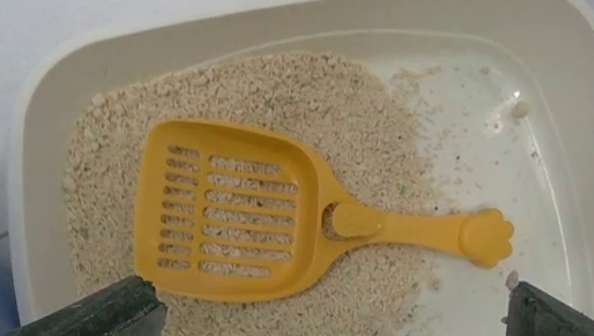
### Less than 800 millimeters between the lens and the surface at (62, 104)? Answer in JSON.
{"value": true}

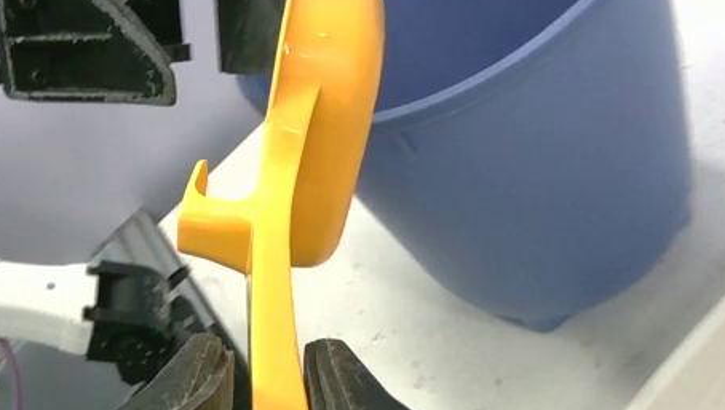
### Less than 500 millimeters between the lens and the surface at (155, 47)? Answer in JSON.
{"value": true}

